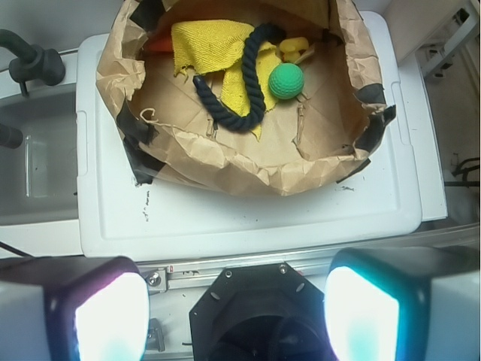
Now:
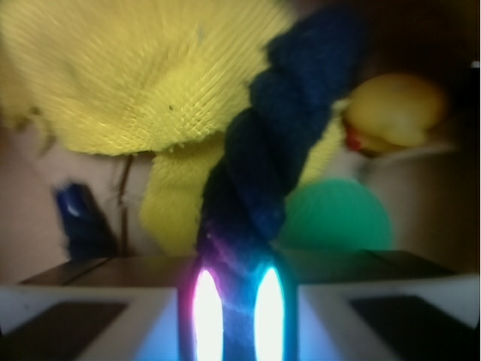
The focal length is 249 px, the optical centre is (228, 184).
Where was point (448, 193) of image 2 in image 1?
[334, 74]
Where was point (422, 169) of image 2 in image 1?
[320, 68]
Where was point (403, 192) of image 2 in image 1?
[315, 78]
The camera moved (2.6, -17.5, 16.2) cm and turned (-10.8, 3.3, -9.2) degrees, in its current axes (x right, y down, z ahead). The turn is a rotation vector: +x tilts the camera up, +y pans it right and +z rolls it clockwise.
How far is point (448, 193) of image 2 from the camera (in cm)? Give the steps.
Match in image 1: (334, 74)
Lens distortion: too large to triangulate
Depth ≈ 11.9 cm
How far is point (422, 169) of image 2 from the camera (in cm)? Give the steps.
Match in image 1: (320, 68)
Lens distortion: too large to triangulate
Depth ≈ 12.1 cm
